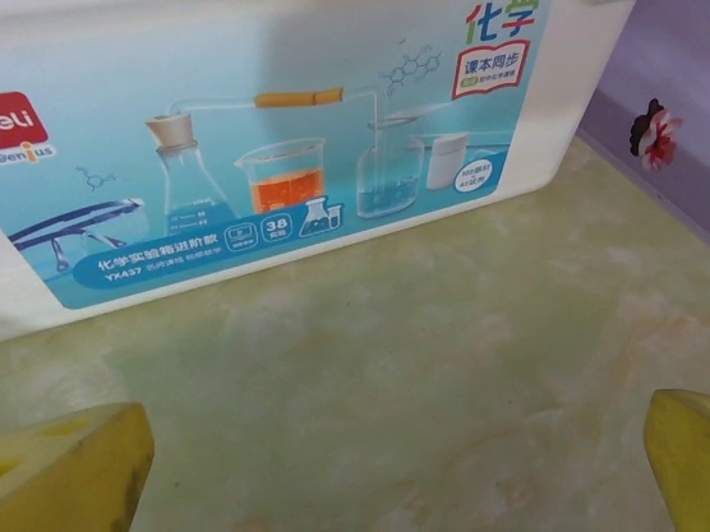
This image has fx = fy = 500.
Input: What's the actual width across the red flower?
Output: It's about 0.8 inches across.
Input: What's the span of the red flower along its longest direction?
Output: I'd guess 1.6 inches.
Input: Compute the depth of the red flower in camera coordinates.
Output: Looks like 13.0 inches.
